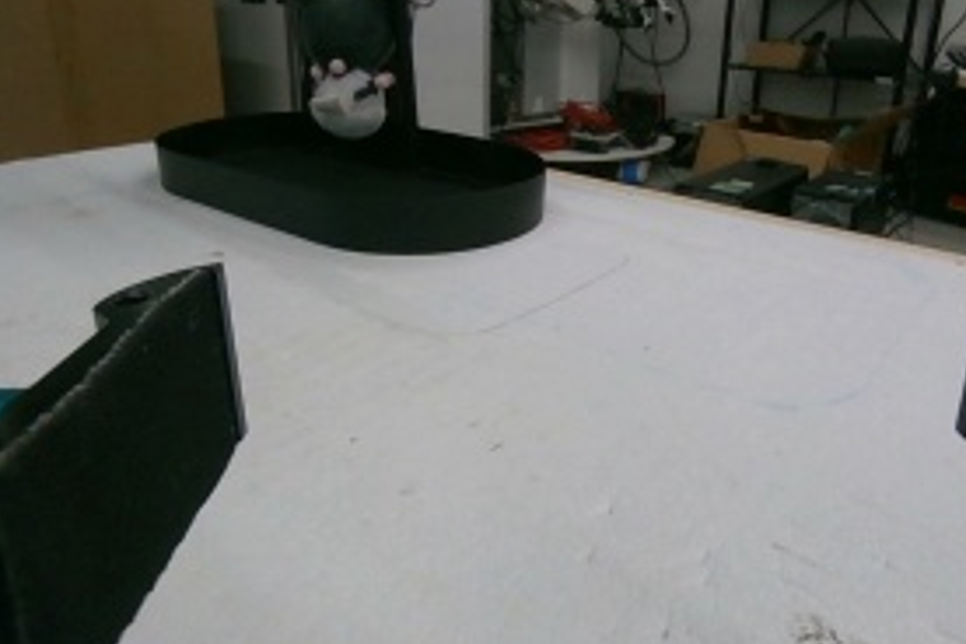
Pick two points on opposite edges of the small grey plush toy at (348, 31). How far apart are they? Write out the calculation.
Actual span ≈ 6.1 cm
Edges: (301, 44), (389, 21)
Apparent span = √((389 − 301)² + (44 − 21)²) = 91 px
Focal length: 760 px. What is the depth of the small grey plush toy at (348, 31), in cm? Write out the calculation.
Depth = focal length × actual span / apparent span = 760 × 6.1 / 91 = 50.9 cm
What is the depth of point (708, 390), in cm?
26.7
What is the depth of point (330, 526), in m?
0.199
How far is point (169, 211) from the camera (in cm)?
45.8
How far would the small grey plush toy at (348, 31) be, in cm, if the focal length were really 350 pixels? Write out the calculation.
Depth = focal length × actual span / apparent span = 350 × 6.1 / 91 = 23.5 cm
